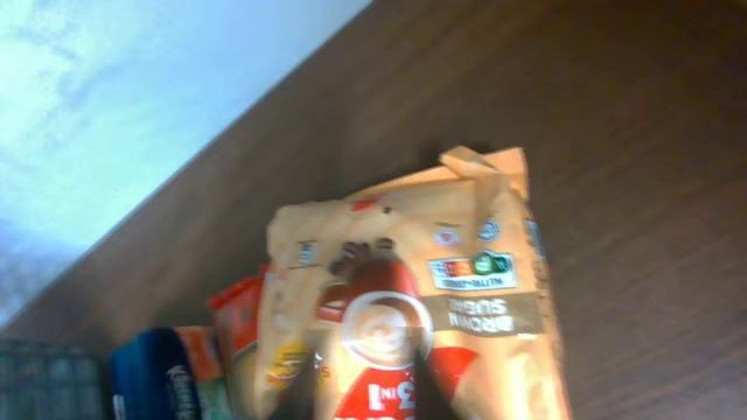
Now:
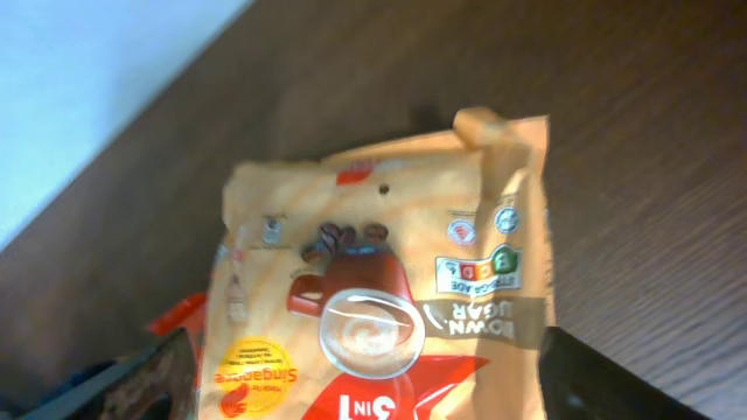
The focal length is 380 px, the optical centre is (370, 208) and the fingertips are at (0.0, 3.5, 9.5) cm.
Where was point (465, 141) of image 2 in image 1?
[456, 173]
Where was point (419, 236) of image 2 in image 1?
[421, 246]
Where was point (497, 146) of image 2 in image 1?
[481, 175]
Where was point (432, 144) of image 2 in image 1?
[430, 176]
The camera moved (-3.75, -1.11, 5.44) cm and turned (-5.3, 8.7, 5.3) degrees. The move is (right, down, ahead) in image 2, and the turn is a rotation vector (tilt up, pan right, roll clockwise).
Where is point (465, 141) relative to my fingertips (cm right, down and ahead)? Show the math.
Same point in image 1: (456, 173)
Lens distortion: small
Without the rotation = (456, 173) rotated by (5.3, -8.7, -5.3) degrees = (393, 133)
Disparity in x = 393 − 465 = -72 px
Pixels from centre = 393 − 370 = 23 px
Depth = (focal length × move right − pixels from centre × move ahead) ÷ disparity = (380 × (-3.75) − 23 × 5.44) ÷ (-72) = (-1425 − 125.12) ÷ (-72) = -1550.12 ÷ (-72) = 21.5 cm
Right of the camera = (x − centre x) × depth ÷ focal length = (465 − 370) × 21.5 ÷ 380 = 5.4 cm
Down from the camera = (y − centre y) × depth ÷ focal length = (141 − 208) × 21.5 ÷ 380 = -3.8 cm
Offset = (right, down, depth) − fingertips = (5.4, -3.8, 21.5) − (0.0, 3.5, 9.5) = (5.4, -7.3, 12.0) cm
Between the fingers? no
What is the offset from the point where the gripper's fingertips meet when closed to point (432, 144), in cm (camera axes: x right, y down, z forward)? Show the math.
Same point in image 1: (430, 176)
Lens distortion: small
Without the rotation = (430, 176) rotated by (5.3, -8.7, -5.3) degrees = (367, 138)
Disparity in x = 367 − 432 = -65 px
Pixels from centre = 367 − 370 = -3 px
Depth = (focal length × move right − pixels from centre × move ahead) ÷ disparity = (380 × (-3.75) − (-3) × 5.44) ÷ (-65) = (-1425 − (-16.32)) ÷ (-65) = -1408.68 ÷ (-65) = 21.7 cm
Right of the camera = (x − centre x) × depth ÷ focal length = (432 − 370) × 21.7 ÷ 380 = 3.5 cm
Down from the camera = (y − centre y) × depth ÷ focal length = (144 − 208) × 21.7 ÷ 380 = -3.7 cm
Offset = (right, down, depth) − fingertips = (3.5, -3.7, 21.7) − (0.0, 3.5, 9.5) = (3.5, -7.2, 12.2) cm
Between the fingers? no
